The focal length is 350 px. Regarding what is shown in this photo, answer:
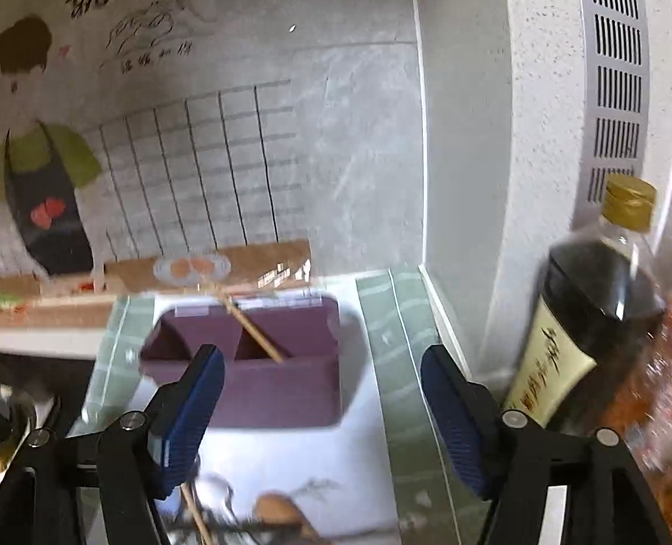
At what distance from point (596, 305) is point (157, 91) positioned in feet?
1.428

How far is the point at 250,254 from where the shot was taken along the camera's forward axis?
43.6 centimetres

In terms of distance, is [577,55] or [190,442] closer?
[190,442]

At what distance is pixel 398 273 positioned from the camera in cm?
44.9

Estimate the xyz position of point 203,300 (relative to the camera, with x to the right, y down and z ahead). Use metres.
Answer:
(-0.177, 0.039, 0.445)

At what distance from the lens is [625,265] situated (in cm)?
14.7

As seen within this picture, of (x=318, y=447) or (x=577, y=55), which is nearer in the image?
(x=577, y=55)

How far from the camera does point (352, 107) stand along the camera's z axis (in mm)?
346

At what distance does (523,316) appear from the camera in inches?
10.24

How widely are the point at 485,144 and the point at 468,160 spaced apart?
0.039 meters

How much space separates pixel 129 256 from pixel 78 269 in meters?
0.109

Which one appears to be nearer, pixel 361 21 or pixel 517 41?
pixel 517 41

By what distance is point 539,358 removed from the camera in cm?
21.1

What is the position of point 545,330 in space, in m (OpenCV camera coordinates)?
(0.140, 0.040, 0.201)

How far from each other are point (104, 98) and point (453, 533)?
0.571 metres

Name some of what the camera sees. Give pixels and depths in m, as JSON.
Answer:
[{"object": "dark sauce bottle", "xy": [586, 321], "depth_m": 0.155}, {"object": "wooden spoon", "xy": [318, 537], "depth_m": 0.231}, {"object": "loose chopstick", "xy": [210, 543], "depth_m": 0.223}]

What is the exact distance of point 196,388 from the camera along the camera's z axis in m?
0.089

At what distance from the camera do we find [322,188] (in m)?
0.396
